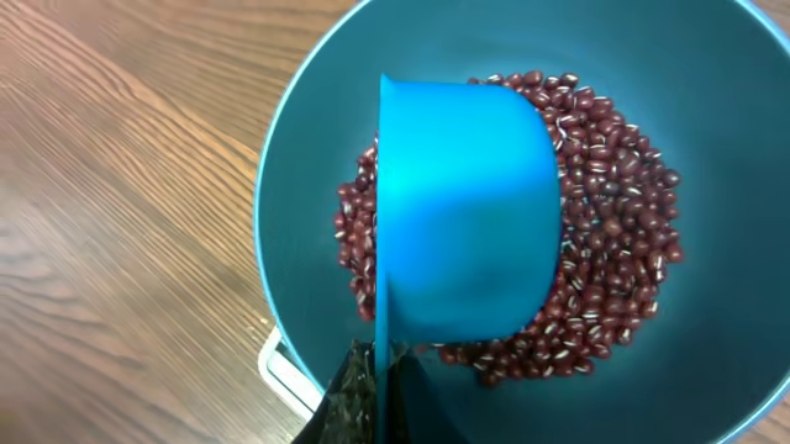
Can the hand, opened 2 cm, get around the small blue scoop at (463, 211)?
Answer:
No.
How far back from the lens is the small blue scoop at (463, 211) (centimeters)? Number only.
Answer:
9.5
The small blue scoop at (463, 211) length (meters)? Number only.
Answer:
0.073
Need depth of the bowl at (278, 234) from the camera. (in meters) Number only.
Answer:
0.149
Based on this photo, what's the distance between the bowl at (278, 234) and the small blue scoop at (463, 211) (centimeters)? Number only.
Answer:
8.0
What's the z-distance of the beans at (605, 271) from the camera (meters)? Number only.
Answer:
0.155
